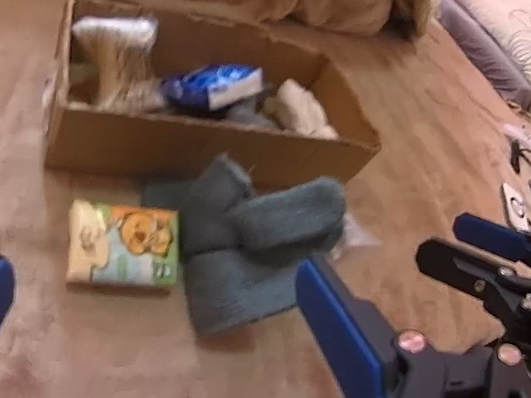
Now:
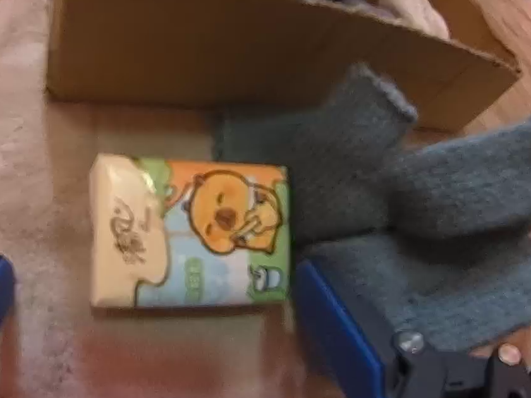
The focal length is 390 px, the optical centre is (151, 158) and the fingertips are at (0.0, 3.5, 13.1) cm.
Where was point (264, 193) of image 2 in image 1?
[162, 224]
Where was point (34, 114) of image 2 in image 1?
[36, 175]
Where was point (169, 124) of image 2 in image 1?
[115, 185]
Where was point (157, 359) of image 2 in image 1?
[103, 314]
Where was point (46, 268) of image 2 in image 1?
[42, 261]
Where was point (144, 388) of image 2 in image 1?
[95, 332]
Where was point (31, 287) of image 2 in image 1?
[33, 272]
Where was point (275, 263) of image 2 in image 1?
[168, 262]
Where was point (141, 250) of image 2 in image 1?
[94, 249]
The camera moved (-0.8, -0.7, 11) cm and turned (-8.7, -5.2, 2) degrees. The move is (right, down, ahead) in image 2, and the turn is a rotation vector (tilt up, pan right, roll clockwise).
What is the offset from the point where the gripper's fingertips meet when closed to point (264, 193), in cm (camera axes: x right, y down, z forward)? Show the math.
Match in image 1: (162, 224)
Lens distortion: too large to triangulate
Depth ≈ 11.9 cm
Right of the camera ≈ 3.6 cm
Down from the camera ≈ 1.1 cm
From the fingertips = (right, down, depth) - fingertips = (3.6, 1.1, 11.9) - (0.0, 3.5, 13.1) = (3.6, -2.4, -1.2) cm
Would closing now pinch that exact spot? no
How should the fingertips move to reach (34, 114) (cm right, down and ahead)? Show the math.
Match in image 1: (36, 175)
Lens distortion: too large to triangulate
Depth ≈ 14.6 cm
Right of the camera ≈ -4.6 cm
Down from the camera ≈ -1.7 cm
From the fingertips = (right, down, depth) - fingertips = (-4.6, -1.7, 14.6) - (0.0, 3.5, 13.1) = (-4.6, -5.2, 1.5) cm
Would closing now pinch that exact spot? no
